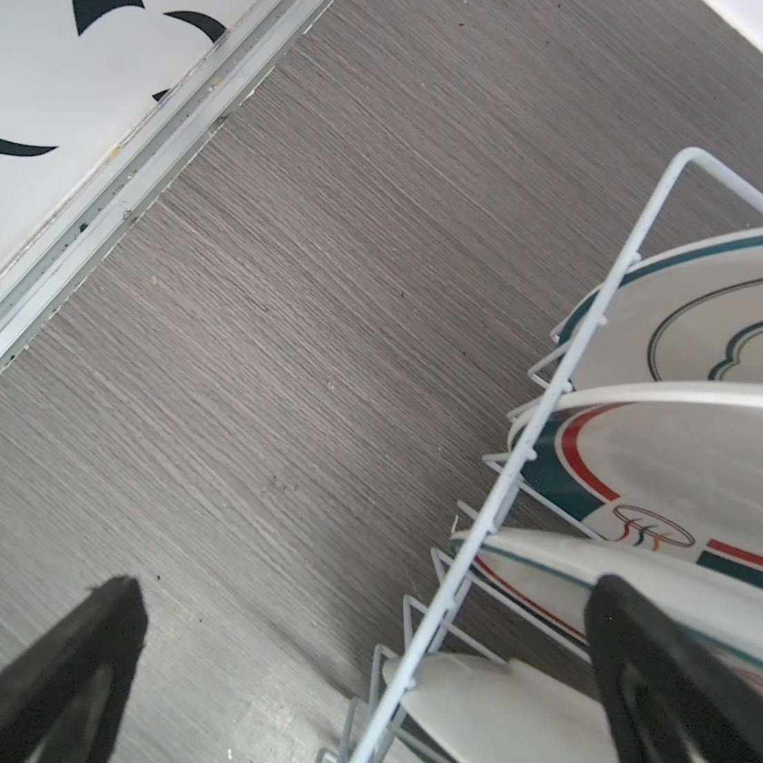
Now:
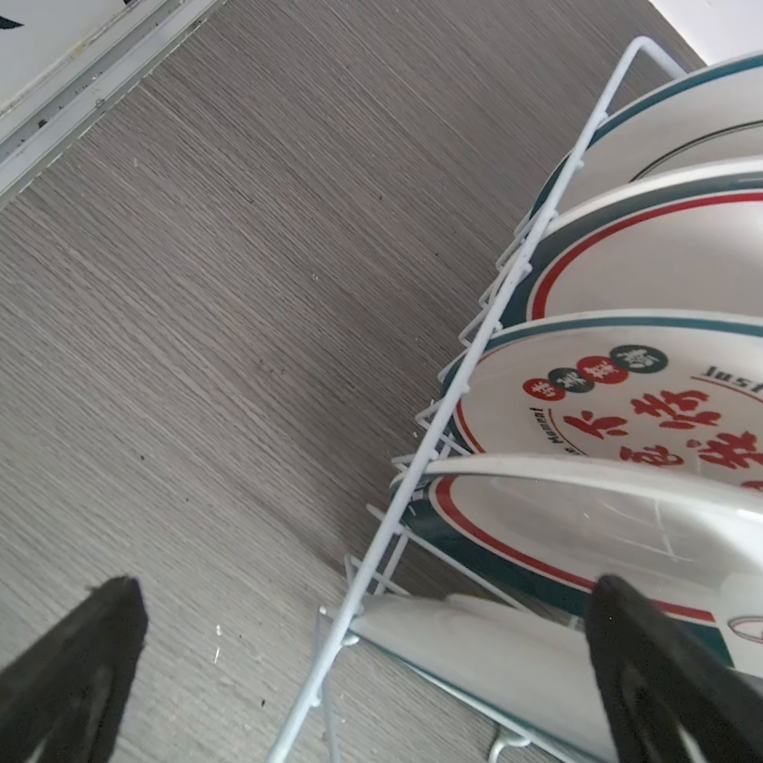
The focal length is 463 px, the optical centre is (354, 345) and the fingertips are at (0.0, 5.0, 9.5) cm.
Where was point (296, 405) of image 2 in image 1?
[310, 523]
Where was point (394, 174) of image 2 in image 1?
[417, 268]
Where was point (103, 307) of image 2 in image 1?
[124, 427]
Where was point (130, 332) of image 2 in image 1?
[148, 451]
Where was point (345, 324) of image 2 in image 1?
[362, 435]
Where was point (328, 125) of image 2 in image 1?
[346, 221]
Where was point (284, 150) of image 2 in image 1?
[300, 253]
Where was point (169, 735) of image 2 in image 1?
out of view
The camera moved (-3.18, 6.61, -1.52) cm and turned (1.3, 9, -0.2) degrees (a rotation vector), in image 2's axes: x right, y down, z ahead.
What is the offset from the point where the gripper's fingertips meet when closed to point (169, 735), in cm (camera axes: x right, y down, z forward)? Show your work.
Match in image 1: out of view, so can't triangulate
Estimated depth ≈ 22.2 cm
Right of the camera ≈ -8.9 cm
Down from the camera ≈ 17.6 cm
Offset = (right, down, depth) - fingertips = (-8.9, 17.6, 22.2) - (0.0, 5.0, 9.5) = (-8.9, 12.6, 12.7) cm
Between the fingers? no
